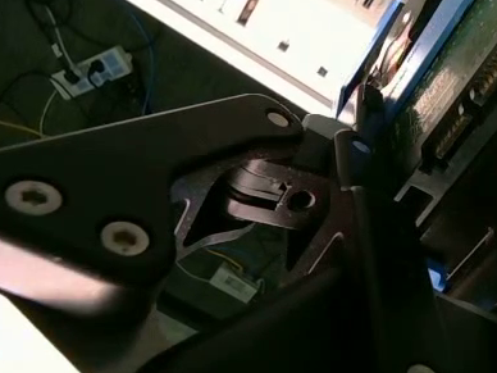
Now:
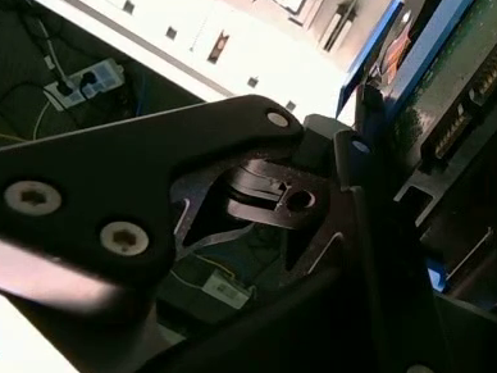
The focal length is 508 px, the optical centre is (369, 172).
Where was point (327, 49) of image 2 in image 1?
[366, 5]
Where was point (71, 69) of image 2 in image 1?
[78, 57]
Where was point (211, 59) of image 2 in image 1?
[241, 21]
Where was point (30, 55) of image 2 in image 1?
[36, 44]
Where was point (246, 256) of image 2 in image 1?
[254, 249]
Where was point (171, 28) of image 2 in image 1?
out of view
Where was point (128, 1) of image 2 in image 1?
out of view
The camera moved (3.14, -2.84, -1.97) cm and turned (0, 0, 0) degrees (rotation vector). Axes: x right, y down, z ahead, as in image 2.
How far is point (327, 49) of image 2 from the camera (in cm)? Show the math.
Match in image 1: (366, 5)
Lens distortion: small
Corrected for the turn = (366, 5) rotated by (0, 0, 0) degrees = (366, 5)
Disparity in y = 5 − 49 = -44 px
Pixels from centre = 5 − 172 = -167 px
Depth = (focal length × move down − pixels from centre × move ahead) / disparity = (508 × (-2.84) − (-167) × (-1.97)) / (-44) = (-1442.72 − 328.99) / (-44) = -1771.71 / (-44) = 40.3 cm
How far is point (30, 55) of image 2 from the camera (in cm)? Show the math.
Match in image 1: (36, 44)
Lens distortion: too large to triangulate
Depth by eye ≈ 134.2 cm
